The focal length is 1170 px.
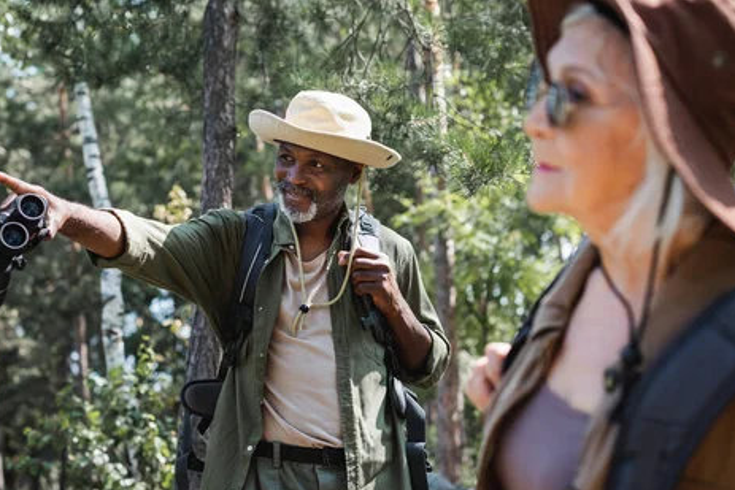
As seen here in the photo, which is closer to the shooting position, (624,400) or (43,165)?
(624,400)

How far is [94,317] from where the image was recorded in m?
27.1

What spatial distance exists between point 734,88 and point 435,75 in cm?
566

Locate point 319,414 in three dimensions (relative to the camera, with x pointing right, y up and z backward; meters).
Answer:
(-0.15, -0.55, -3.75)

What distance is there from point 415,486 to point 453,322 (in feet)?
29.8

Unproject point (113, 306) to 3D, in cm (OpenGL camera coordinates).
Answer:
(-276, -67, -1258)

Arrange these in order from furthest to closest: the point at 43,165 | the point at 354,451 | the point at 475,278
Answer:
the point at 43,165 > the point at 475,278 > the point at 354,451

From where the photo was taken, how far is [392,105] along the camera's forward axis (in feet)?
19.4

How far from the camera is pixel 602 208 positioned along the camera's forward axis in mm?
1782

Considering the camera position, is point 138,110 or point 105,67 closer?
point 105,67

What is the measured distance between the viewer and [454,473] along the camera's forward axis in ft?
44.0

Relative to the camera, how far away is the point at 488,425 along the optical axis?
6.29 feet

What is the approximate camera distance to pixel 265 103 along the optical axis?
8.38m

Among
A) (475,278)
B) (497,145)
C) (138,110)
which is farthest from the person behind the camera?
(138,110)

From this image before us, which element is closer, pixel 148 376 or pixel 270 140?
pixel 270 140

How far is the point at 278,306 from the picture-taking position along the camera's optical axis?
3829 mm

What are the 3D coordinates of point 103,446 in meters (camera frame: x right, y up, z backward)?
(-1.94, -1.48, -8.49)

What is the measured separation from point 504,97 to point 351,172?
26.2ft

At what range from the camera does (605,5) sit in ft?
6.00

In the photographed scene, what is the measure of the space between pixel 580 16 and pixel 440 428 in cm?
1193

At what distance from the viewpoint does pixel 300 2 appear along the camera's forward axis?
8264 mm

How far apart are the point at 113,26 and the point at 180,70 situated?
96 cm

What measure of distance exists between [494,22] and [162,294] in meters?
16.7
